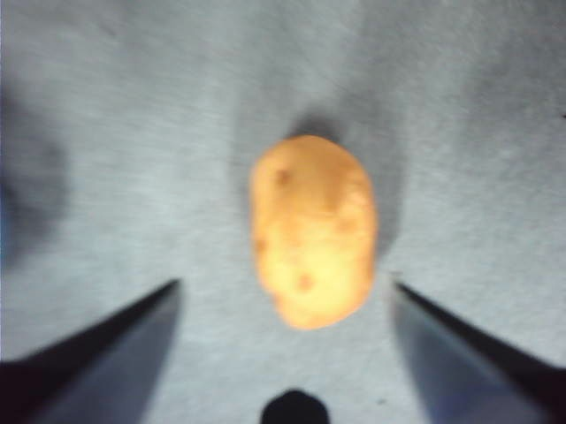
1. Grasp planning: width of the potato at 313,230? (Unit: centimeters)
6.0 cm
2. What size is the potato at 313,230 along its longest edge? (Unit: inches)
3.6 in
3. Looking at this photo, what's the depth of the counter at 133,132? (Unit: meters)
0.239 m
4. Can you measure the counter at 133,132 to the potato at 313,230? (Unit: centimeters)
13.7 cm
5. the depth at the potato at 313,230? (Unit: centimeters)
16.9 cm
